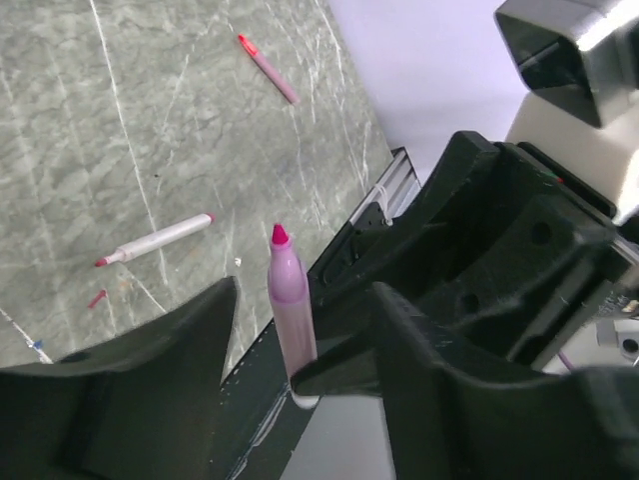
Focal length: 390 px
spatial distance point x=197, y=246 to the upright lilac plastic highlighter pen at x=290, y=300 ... 0.247 meters
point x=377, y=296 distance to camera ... 0.131 meters
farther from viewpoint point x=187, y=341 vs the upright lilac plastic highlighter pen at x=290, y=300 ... the upright lilac plastic highlighter pen at x=290, y=300
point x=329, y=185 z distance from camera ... 0.541 meters
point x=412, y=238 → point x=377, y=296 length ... 0.045 meters
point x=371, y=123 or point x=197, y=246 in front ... point x=197, y=246
